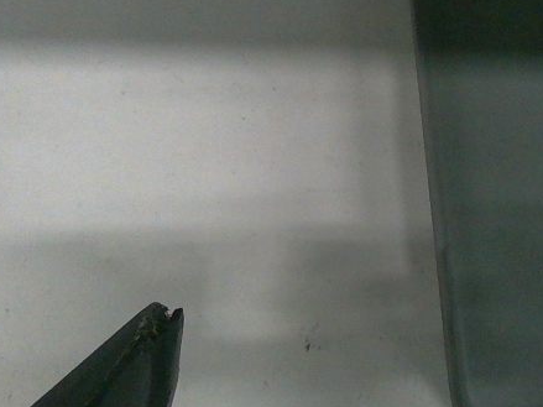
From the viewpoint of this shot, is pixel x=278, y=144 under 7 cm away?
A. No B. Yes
A. No

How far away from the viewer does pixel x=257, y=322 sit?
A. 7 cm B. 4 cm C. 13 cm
C. 13 cm

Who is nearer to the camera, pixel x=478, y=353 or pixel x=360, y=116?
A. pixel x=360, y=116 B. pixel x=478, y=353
B. pixel x=478, y=353

